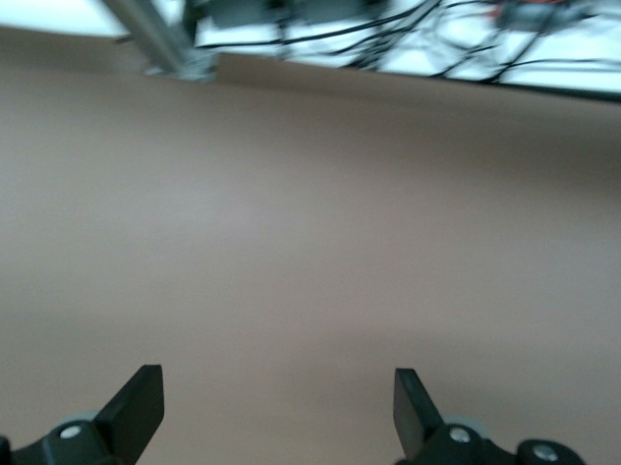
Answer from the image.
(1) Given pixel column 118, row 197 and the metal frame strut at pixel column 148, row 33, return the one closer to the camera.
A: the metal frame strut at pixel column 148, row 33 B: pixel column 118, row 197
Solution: A
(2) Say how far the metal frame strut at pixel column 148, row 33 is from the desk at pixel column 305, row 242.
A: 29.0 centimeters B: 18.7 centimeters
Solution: A
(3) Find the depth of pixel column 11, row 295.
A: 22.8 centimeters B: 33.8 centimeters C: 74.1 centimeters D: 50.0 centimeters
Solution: D
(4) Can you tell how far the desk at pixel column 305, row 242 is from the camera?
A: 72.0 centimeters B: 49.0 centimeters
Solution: B
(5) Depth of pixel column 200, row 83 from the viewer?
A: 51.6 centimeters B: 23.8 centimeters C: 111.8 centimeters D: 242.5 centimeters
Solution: A
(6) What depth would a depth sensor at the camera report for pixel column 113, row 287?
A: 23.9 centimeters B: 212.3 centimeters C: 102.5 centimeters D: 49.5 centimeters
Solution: D
